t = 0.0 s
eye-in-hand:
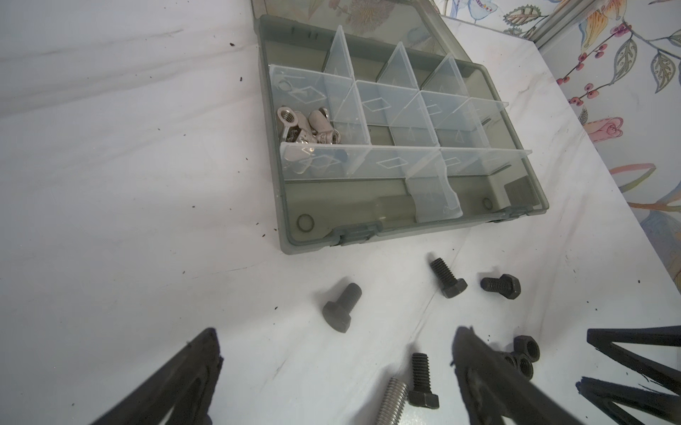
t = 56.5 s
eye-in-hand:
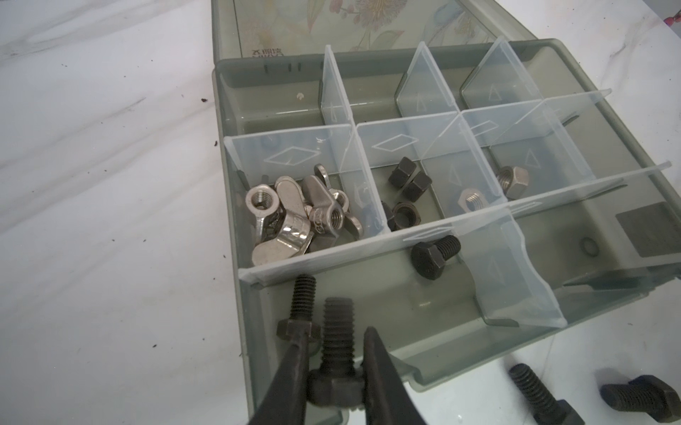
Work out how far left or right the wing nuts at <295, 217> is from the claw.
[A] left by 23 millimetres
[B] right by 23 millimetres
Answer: A
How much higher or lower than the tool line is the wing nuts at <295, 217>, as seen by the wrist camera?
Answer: Up by 19 millimetres
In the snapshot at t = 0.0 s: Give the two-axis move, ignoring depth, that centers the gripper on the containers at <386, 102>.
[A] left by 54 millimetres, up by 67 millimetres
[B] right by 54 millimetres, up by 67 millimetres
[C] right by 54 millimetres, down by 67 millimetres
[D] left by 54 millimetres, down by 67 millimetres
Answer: B
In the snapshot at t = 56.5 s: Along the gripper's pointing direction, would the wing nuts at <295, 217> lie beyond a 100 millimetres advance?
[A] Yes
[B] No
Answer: B
